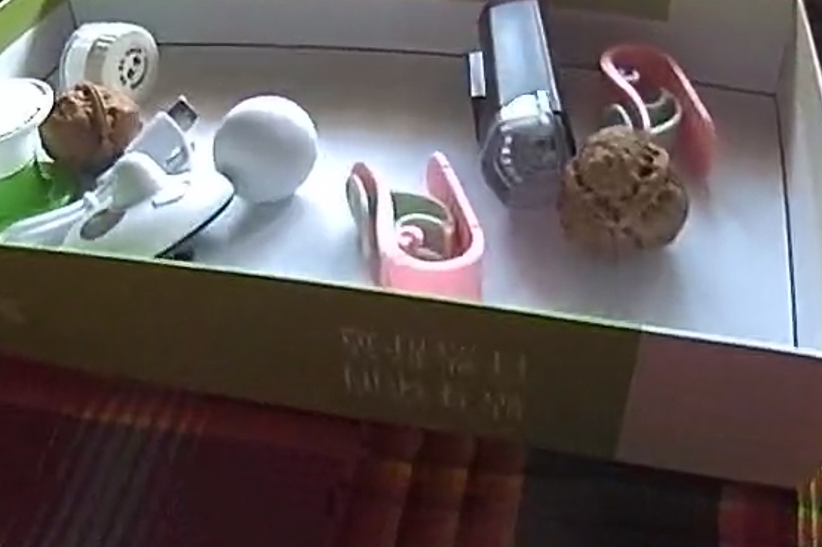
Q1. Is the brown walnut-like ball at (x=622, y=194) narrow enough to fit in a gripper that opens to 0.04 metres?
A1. Yes.

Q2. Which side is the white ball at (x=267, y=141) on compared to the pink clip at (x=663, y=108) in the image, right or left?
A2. Left.

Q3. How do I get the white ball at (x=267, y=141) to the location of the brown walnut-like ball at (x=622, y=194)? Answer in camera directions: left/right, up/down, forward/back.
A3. 0.080 metres right, 0.018 metres down, 0.020 metres back.

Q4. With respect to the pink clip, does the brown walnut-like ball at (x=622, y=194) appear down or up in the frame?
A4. Down.

